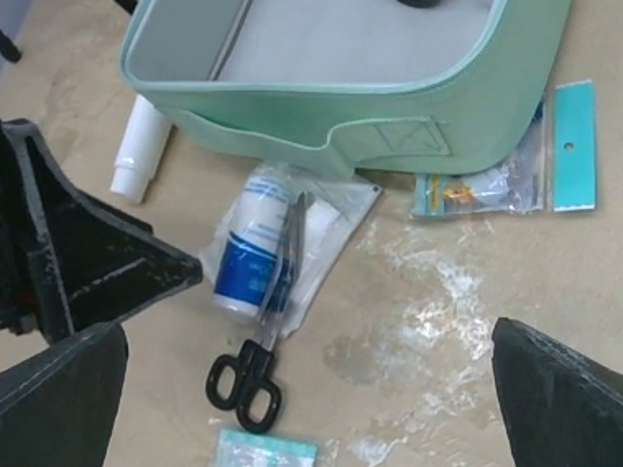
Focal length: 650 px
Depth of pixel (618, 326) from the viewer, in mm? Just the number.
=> 300
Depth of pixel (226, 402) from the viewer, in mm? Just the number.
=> 394
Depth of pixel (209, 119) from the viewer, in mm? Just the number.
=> 391
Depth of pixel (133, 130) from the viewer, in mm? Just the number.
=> 495
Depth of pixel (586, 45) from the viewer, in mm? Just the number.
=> 360
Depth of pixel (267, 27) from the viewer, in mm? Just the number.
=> 485
